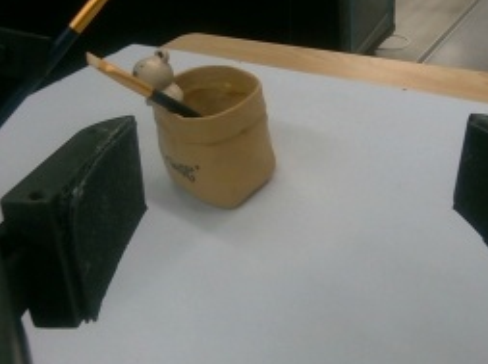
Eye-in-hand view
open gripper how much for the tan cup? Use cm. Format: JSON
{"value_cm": 7.3}

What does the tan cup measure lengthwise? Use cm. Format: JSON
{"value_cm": 10.5}

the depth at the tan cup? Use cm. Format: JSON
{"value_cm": 26.3}

